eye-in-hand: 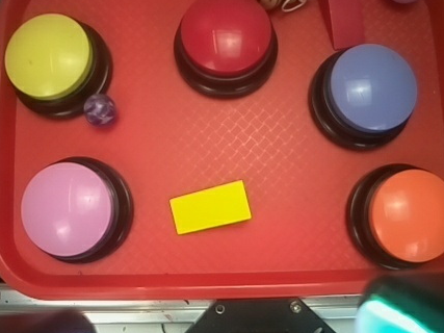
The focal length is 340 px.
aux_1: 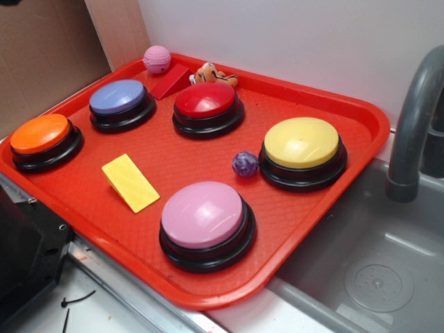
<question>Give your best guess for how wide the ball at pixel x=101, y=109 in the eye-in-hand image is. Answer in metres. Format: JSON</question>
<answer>{"result_m": 0.025}</answer>
